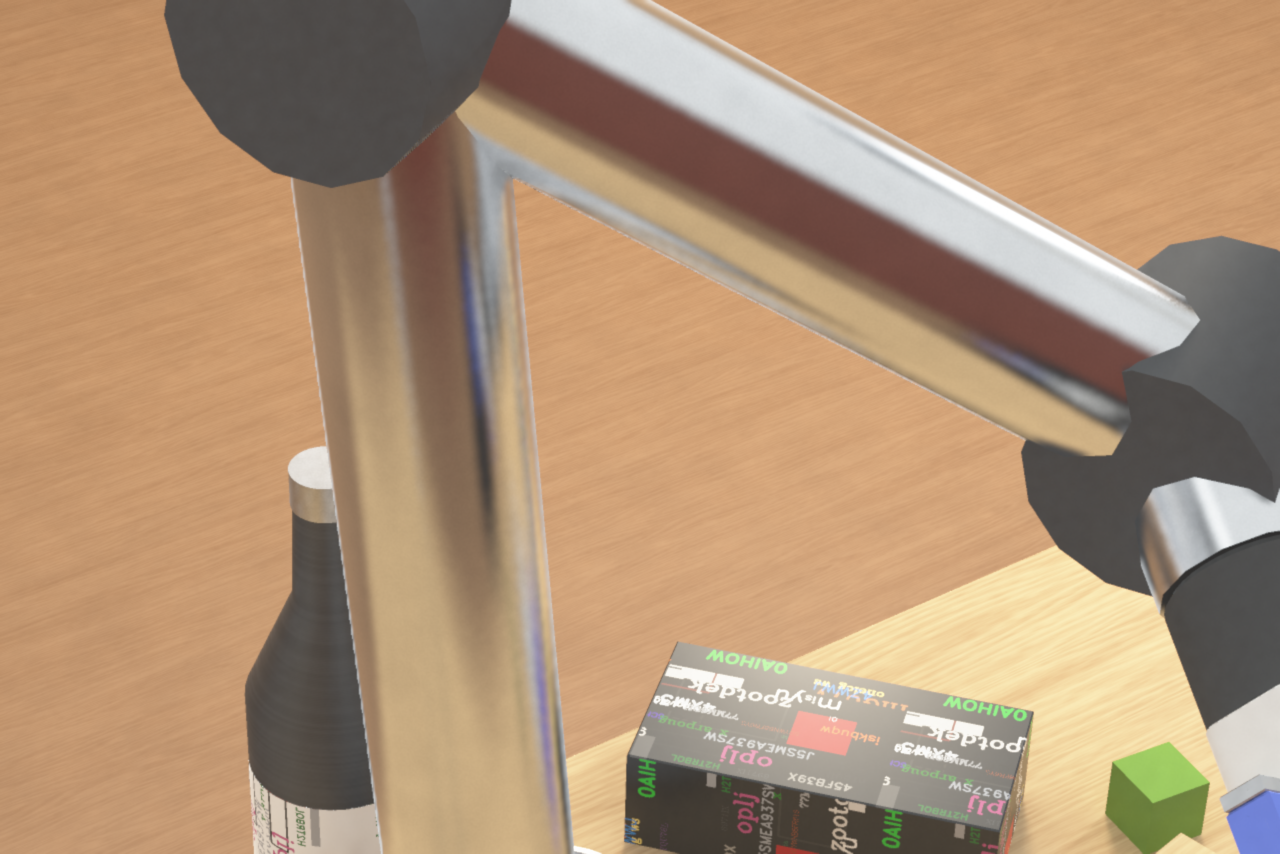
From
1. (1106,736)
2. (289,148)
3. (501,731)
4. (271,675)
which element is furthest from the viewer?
(1106,736)

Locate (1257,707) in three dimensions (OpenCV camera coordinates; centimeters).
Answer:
(20.8, 9.5, 106.0)

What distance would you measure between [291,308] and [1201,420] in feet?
6.71

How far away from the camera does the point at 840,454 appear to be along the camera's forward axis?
9.448 ft

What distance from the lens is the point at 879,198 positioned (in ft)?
3.44

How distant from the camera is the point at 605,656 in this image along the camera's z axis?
103.53 inches

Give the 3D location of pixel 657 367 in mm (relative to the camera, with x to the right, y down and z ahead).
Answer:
(17, -57, 2991)

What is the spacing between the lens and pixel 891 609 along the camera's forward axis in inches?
105.97

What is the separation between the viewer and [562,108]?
997 mm

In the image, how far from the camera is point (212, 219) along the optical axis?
3.19 meters

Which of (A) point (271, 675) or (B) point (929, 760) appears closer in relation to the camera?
(A) point (271, 675)

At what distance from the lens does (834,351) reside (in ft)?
9.91

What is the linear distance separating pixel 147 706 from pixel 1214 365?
1601mm

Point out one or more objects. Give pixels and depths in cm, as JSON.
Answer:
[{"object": "block", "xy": [1156, 797], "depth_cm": 152.5}, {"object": "box", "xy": [819, 763], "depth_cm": 150.5}]

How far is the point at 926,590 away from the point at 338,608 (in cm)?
146.6

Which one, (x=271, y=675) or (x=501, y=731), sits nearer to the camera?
(x=501, y=731)

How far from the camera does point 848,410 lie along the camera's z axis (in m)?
2.94

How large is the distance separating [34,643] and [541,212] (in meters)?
0.82
